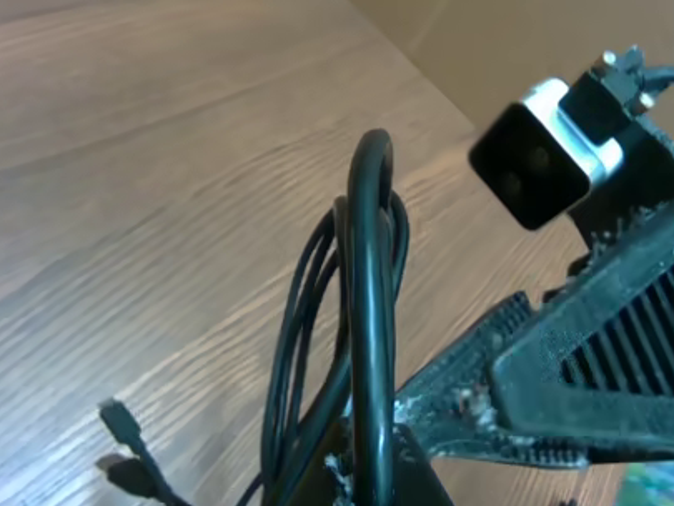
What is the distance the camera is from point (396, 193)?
26.47 inches

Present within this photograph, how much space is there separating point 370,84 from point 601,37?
30.9cm

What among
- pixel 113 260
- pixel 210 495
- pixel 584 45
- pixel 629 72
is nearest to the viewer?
pixel 629 72

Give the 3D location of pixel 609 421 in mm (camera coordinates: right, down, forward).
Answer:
(56, 35, 106)

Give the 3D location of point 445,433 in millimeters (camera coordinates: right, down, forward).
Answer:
(34, 57, 167)

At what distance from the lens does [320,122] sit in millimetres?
681

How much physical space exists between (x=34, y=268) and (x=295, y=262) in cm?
22.5

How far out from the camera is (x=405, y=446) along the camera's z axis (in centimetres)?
8.0

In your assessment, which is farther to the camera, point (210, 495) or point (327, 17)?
point (327, 17)

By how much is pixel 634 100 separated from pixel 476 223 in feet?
1.793

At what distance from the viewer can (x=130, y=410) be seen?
421 mm

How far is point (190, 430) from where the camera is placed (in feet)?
1.410

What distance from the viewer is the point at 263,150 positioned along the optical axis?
0.617m

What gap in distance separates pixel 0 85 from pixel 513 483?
0.617m

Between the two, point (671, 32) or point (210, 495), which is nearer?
point (210, 495)

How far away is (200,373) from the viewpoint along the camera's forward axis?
17.99 inches

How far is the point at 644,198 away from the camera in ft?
0.568

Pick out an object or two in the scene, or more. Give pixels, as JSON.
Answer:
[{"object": "cables", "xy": [371, 290]}]
